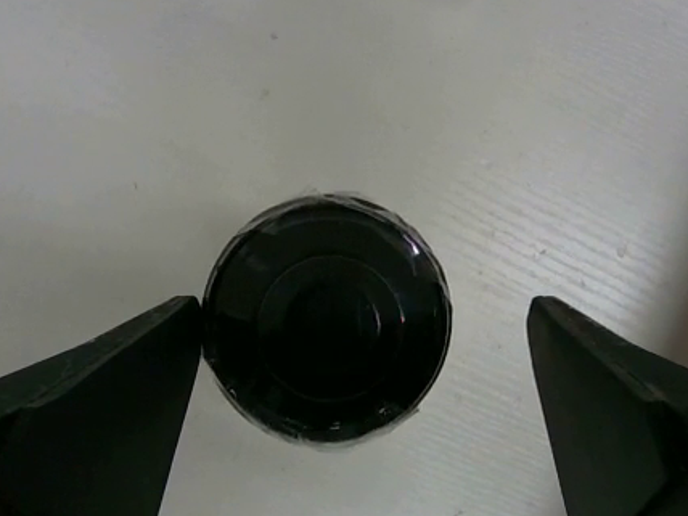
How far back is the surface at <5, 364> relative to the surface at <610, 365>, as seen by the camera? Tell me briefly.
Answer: 153 mm farther.
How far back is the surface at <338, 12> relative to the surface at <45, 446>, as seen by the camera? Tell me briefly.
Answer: 166 mm farther.
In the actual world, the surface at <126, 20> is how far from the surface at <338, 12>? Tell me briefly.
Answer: Best guess: 85 mm.
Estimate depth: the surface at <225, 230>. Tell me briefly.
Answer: Maybe 251 mm.
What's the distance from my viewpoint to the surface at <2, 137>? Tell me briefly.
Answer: Estimated at 251 mm.
